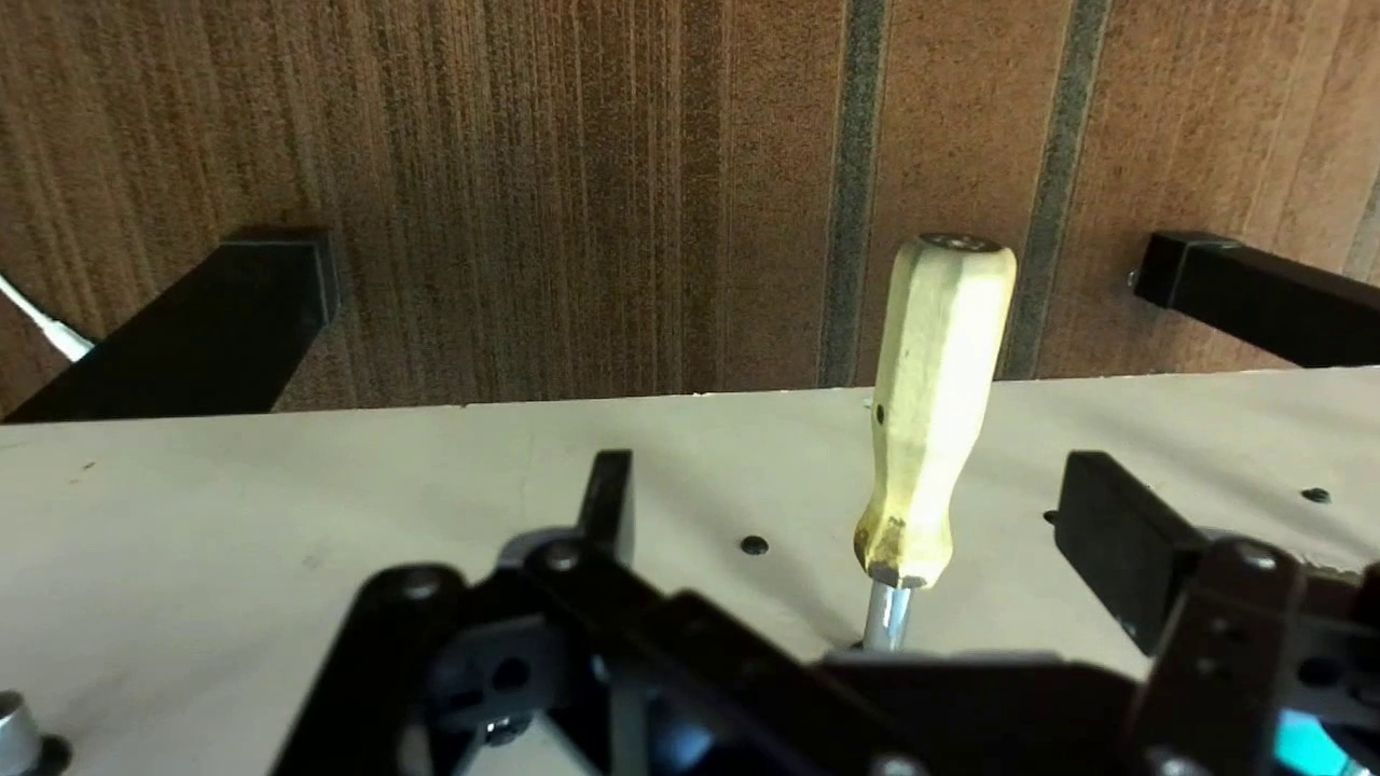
1. Someone behind the camera has a finger on the wooden handle. Should I tell them to slide it right or left to reach the black bar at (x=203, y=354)?
left
2. To push the black bar away from the wooden handle, should I put my hand on the left or right side of the black bar, as seen from the camera?
right
